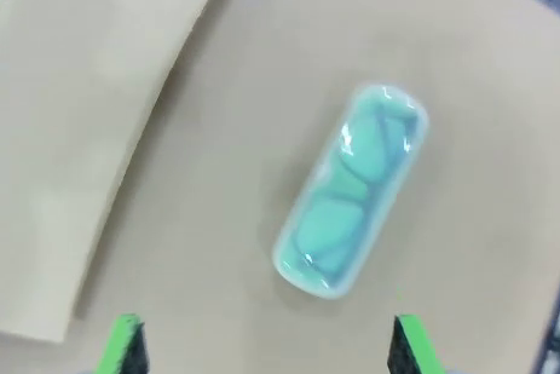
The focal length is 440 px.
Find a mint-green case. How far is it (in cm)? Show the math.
Position in the image: (336, 218)
Opposite edges: (301, 289), (401, 89)
Span in the image = sqrt((401 - 301)**2 + (289 - 89)**2) = 224 px
True span ~ 16.5 cm
Depth = focal length * true span / span in the image = 440 * 16.5 / 224 = 32.4 cm
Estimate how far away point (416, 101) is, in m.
0.334
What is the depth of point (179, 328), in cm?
31.1
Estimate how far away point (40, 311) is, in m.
0.260
